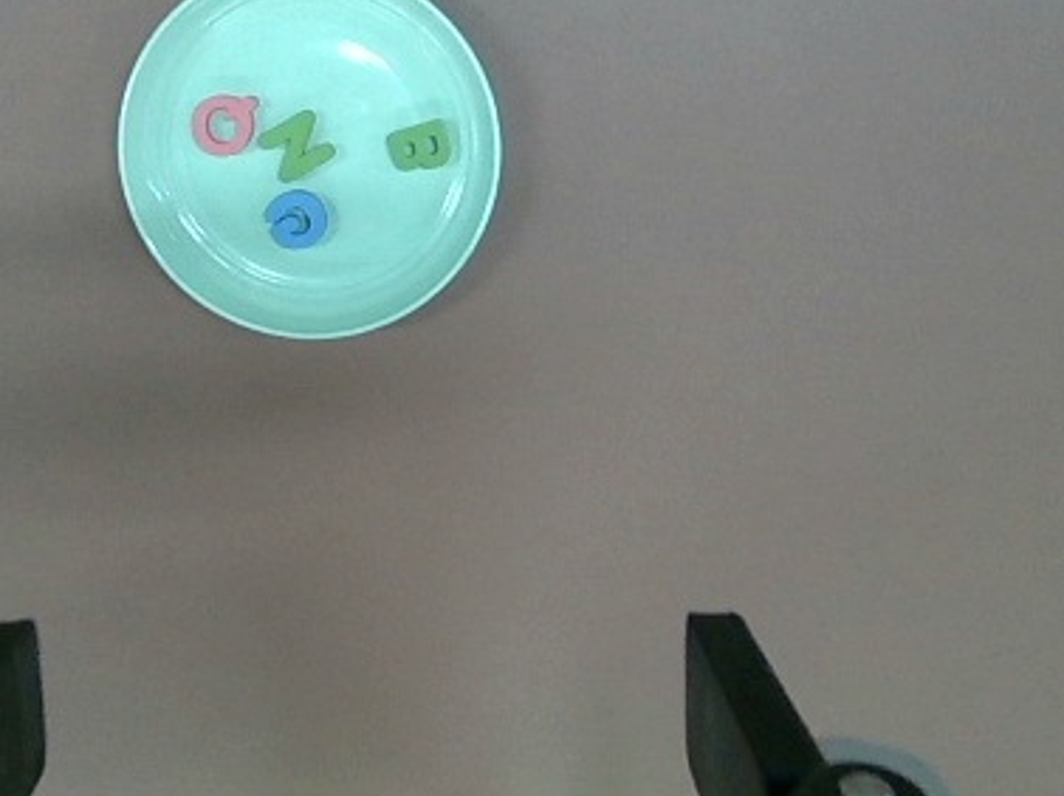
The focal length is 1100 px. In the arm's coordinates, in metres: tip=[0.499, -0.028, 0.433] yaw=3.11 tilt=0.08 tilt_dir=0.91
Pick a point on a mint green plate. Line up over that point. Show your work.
Mint green plate: at (311, 151)
Spot straight below the gripper: (443, 207)
Error right in the picture ≈ -0.071 m
Error up in the picture ≈ 0.031 m
Picture right, in the arm's axes = (cos(yaw), sin(yaw)) = (cos(3.11), sin(3.11)) = (-1.000, 0.032)
Picture up, in the arm's axes = (-sin(yaw), cos(yaw)) = (-0.032, -1.000)
Move = error right × picture right + error up × picture up = -0.071 × (-1.000, 0.032) + 0.031 × (-0.032, -1.000) = (0.070, -0.033) m
Target = tip + move = (0.499, -0.028) + (0.070, -0.033) = (0.569, -0.061) m
Length of the move = √(0.070² + (-0.033)²) = 0.077 m
Already lined up (within 0.02 m)? 0.077 ≥ 0.02, so no
